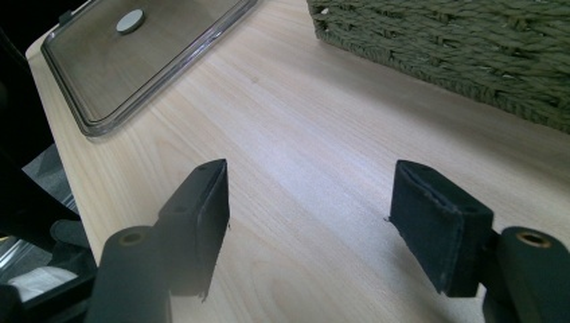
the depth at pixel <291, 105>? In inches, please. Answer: Around 7.2 inches.
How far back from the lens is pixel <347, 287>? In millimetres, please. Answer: Approximately 120 millimetres.
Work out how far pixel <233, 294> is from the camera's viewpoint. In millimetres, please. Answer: Somewhere near 135 millimetres.
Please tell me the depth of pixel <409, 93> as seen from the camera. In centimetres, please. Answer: Estimated at 15.6 centimetres.
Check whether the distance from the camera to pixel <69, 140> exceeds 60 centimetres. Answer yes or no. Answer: No.
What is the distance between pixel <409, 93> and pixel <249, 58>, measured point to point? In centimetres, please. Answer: 12.2 centimetres
